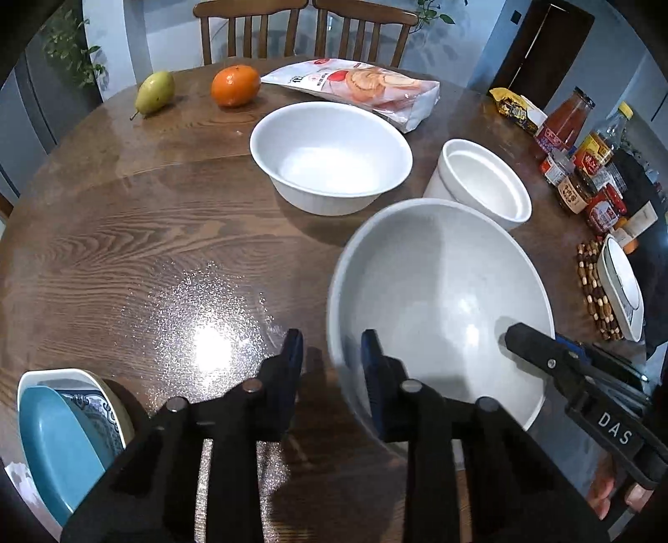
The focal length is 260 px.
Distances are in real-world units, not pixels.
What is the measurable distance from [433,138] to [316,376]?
301mm

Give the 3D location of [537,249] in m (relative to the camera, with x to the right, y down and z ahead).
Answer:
(0.231, -0.028, 0.226)

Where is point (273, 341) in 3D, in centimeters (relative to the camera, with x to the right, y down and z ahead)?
(-3.7, 4.1, 14.8)

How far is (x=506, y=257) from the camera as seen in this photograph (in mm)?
140

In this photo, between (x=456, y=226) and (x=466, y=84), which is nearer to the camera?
(x=456, y=226)

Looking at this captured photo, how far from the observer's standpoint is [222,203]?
18.6 cm

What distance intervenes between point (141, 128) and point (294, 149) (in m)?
0.237

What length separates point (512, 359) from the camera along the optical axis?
132 millimetres

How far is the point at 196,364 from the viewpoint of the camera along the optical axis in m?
0.132

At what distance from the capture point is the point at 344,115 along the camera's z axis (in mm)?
192

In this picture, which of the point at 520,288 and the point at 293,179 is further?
the point at 293,179

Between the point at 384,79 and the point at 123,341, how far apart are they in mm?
351

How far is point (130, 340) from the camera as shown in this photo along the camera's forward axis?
0.129m

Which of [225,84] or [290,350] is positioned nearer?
[290,350]

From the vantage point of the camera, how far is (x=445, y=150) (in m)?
0.159

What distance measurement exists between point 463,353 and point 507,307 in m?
0.043

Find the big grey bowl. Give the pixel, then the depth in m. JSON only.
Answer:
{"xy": [439, 293], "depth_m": 0.160}

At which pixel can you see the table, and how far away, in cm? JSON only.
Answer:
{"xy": [125, 251], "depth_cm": 15.4}

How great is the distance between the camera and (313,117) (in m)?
0.190
